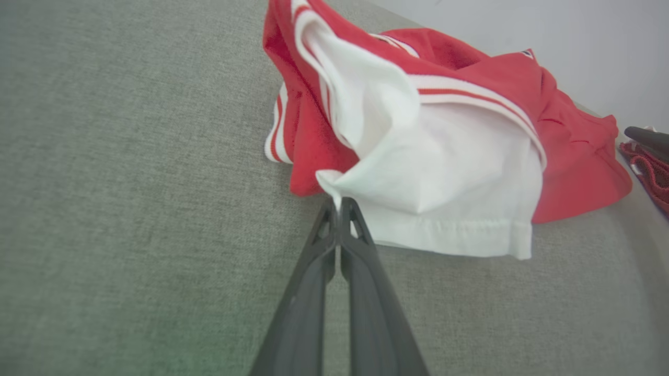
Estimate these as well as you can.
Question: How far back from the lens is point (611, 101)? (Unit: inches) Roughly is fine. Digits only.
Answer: 25

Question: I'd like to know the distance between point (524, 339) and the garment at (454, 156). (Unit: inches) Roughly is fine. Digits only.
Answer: 5

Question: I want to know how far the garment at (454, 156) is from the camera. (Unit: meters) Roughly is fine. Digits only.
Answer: 0.11

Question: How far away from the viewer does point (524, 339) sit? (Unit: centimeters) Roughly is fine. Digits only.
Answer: 15

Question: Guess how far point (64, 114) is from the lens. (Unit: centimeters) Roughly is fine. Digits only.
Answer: 11

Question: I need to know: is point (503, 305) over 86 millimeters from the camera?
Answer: yes

